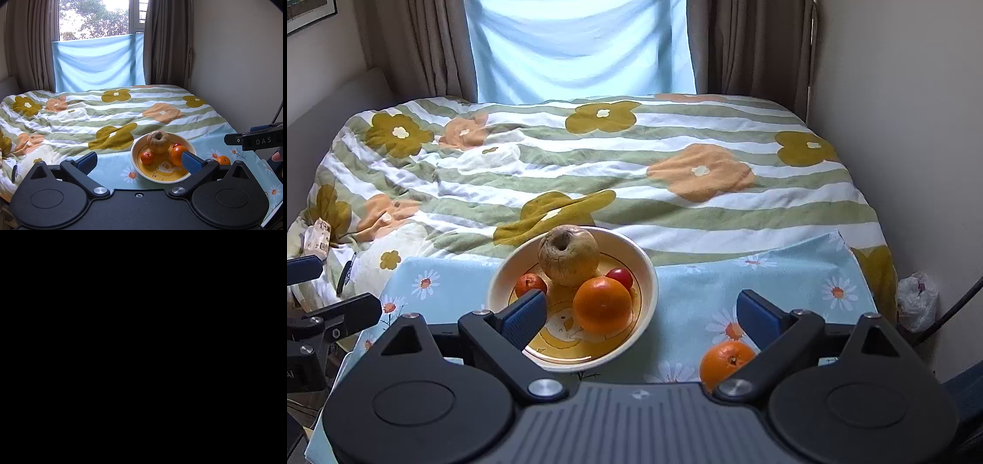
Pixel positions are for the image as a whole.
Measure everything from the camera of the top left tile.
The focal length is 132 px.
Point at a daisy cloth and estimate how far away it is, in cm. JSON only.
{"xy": [113, 164], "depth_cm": 37.5}
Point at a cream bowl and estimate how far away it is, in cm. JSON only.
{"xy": [134, 150], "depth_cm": 39.0}
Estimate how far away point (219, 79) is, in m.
1.00
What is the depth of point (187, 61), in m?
1.34
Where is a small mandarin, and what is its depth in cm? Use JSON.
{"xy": [146, 157], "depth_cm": 36.0}
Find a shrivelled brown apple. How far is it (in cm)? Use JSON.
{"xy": [158, 141], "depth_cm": 36.9}
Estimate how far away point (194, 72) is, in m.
1.34
